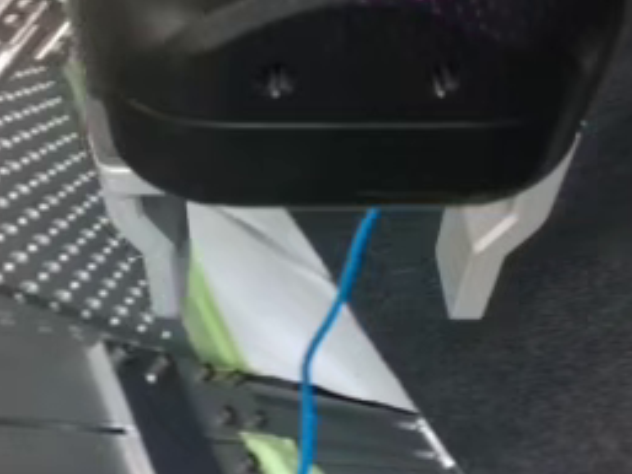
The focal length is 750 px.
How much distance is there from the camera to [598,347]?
659 millimetres

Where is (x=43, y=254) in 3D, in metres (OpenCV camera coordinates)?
(-0.140, 0.009, 0.375)

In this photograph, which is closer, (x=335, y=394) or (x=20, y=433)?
(x=20, y=433)

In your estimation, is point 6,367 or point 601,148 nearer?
point 6,367

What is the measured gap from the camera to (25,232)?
378 millimetres

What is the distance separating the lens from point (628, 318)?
653 millimetres

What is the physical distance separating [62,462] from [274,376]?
220 mm

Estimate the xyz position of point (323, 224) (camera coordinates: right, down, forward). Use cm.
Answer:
(0.8, -1.4, 85.2)

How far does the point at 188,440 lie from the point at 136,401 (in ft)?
0.107

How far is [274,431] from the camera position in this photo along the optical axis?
45.1cm

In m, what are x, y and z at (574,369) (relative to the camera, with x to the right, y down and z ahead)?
(0.222, 0.115, 0.662)

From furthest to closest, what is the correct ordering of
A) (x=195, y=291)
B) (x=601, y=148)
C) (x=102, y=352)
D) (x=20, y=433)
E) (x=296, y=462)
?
(x=601, y=148) → (x=195, y=291) → (x=296, y=462) → (x=102, y=352) → (x=20, y=433)

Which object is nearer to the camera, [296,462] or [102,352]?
[102,352]

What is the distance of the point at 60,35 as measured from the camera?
25.9 centimetres

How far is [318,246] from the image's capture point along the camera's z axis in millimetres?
835

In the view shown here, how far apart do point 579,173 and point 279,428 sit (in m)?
0.414

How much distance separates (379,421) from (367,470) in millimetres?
86

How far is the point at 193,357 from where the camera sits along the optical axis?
0.423 metres

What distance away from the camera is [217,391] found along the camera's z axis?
1.366ft

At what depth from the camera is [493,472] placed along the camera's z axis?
0.661 metres

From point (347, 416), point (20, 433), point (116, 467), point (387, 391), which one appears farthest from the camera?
point (387, 391)

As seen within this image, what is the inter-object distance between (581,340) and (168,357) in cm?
42.0

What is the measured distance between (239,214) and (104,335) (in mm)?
333
